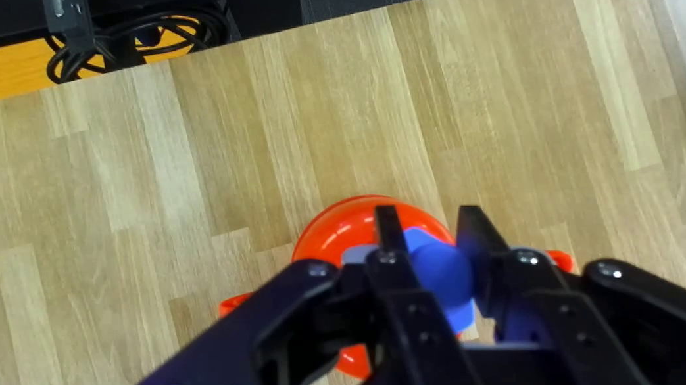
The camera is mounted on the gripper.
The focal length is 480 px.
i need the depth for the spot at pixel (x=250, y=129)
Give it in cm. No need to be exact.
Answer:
35 centimeters.
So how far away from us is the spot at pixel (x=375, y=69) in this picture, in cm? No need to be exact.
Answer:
I'd estimate 35 centimeters.
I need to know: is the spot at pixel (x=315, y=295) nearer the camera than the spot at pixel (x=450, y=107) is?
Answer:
yes
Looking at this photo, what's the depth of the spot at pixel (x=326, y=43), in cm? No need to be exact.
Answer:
The depth is 35 centimeters.
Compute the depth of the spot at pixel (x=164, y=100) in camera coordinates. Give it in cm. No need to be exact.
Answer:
It's about 35 centimeters away.
